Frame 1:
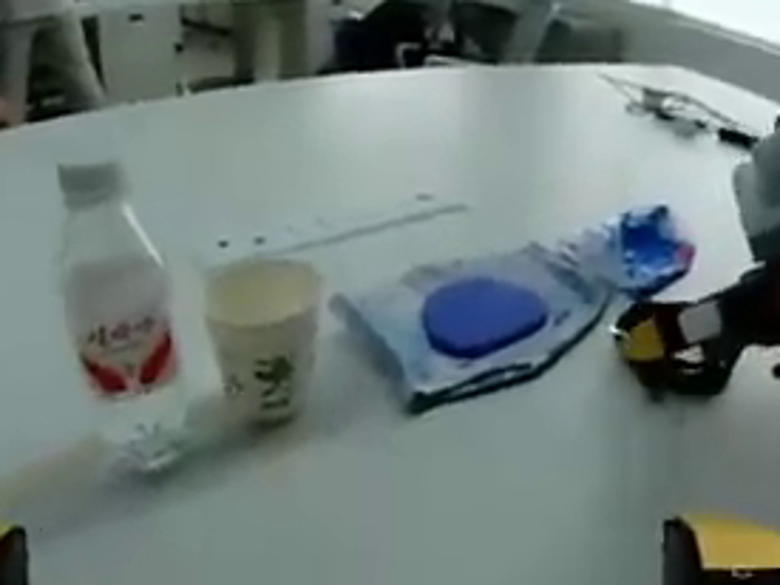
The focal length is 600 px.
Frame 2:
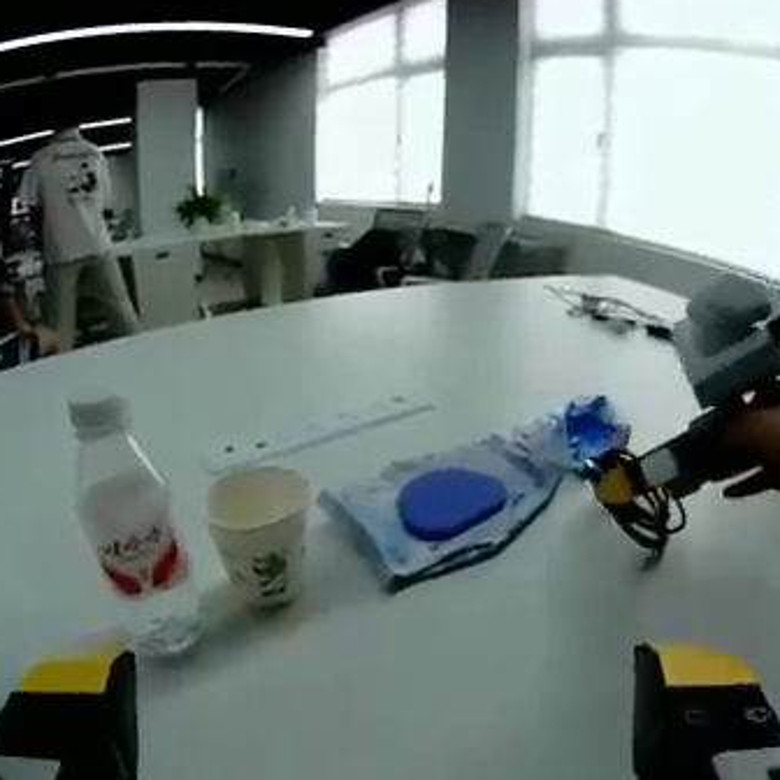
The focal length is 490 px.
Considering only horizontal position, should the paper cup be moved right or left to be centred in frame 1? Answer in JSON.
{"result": "right"}

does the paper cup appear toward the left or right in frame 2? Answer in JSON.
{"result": "left"}

